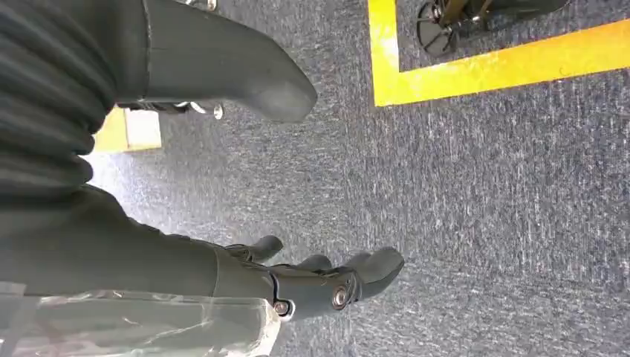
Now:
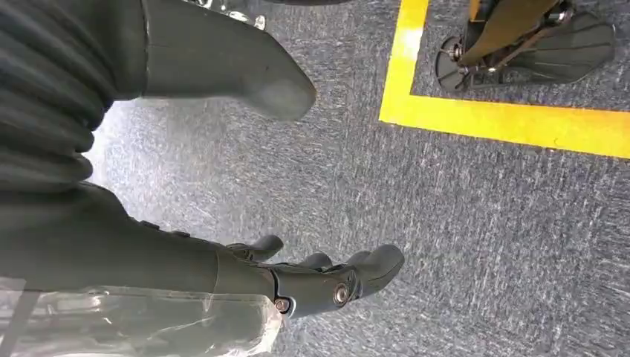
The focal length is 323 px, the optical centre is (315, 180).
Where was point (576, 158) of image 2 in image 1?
[587, 80]
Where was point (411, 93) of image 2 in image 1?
[401, 70]
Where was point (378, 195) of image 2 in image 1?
[394, 180]
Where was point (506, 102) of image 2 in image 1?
[498, 49]
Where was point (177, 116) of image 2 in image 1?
[176, 163]
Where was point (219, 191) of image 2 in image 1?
[233, 225]
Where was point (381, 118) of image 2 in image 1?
[377, 104]
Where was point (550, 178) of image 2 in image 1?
[567, 109]
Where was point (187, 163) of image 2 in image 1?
[196, 206]
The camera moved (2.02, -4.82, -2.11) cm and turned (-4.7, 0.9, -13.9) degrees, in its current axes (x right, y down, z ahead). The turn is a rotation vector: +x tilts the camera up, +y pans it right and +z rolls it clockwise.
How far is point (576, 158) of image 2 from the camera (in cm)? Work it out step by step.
Match in image 1: (587, 80)
Lens distortion: small
Corrected for the turn = (587, 80) rotated by (4.7, -0.9, 13.9) degrees = (603, 121)
Disparity in y = 121 - 158 = -37 px
Pixels from centre = 121 - 180 = -59 px
Depth = (focal length × move down - pixels from centre × move ahead) / disparity = (323 × (-4.82) - (-59) × (-2.11)) / (-37) = (-1556.86 - 124.49) / (-37) = -1681.35 / (-37) = 45.4 cm
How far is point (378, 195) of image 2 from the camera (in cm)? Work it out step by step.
Match in image 1: (394, 180)
Lens distortion: small
Corrected for the turn = (394, 180) rotated by (4.7, -0.9, 13.9) degrees = (390, 172)
Disparity in y = 172 - 195 = -23 px
Pixels from centre = 172 - 180 = -8 px
Depth = (focal length × move down - pixels from centre × move ahead) / disparity = (323 × (-4.82) - (-8) × (-2.11)) / (-23) = (-1556.86 - 16.88) / (-23) = -1573.74 / (-23) = 68.4 cm
